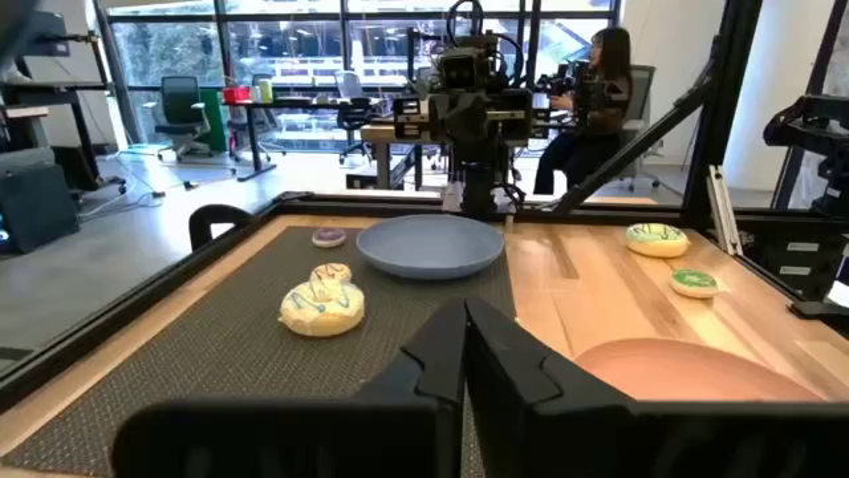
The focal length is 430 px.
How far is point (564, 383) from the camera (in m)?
0.063
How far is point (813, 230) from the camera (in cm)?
72.1
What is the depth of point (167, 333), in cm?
42.5
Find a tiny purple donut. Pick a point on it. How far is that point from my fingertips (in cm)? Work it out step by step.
Where the fingertips would meet: pixel (467, 319), depth: about 11.0 cm
Tiny purple donut: pixel (328, 237), depth: about 66.8 cm
Forward = object depth - fingertip depth = 66.8 - 11.0 = 55.8 cm
Right of the fingertips: about -16.4 cm
Down from the fingertips: about -2.9 cm
Distance = sqrt(forward^2 + right^2 + down^2) = sqrt(55.8^2 + (-16.4)^2 + (-2.9)^2) = 58.2 cm
